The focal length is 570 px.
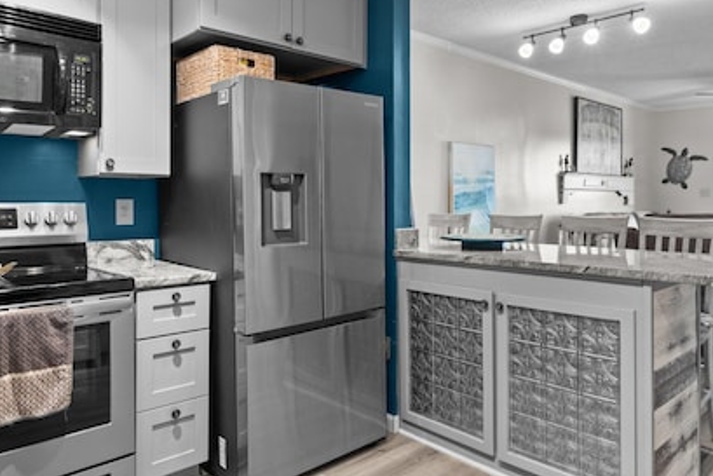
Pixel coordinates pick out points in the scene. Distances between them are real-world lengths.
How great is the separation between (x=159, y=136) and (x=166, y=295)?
2.45ft

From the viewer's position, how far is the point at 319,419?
2591 millimetres

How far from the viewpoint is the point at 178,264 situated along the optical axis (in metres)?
2.78

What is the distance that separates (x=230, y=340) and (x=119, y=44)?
4.47 ft

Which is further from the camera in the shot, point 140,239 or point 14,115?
point 140,239

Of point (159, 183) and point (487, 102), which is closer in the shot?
point (159, 183)

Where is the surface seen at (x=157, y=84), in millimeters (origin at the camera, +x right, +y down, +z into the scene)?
(-900, -700, 2586)

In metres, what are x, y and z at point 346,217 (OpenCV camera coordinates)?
(-0.05, -0.10, 2.66)

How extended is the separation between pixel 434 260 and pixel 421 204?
1764 mm

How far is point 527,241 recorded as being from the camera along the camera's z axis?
3.18m

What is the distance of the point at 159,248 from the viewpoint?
294 centimetres

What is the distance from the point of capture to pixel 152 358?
234cm

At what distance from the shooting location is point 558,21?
13.0 ft

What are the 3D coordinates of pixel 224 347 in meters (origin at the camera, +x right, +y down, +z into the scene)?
(-0.56, 0.46, 2.46)

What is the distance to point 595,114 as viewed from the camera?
645cm

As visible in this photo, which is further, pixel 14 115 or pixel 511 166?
pixel 511 166

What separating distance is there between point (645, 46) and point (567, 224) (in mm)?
2361

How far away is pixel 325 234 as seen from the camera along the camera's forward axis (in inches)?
101

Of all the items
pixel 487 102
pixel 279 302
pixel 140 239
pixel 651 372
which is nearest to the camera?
pixel 651 372

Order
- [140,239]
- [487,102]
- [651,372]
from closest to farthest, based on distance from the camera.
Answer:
1. [651,372]
2. [140,239]
3. [487,102]

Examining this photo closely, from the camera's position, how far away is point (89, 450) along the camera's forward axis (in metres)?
2.13

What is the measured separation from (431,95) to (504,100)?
3.50ft

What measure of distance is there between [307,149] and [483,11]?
203 centimetres
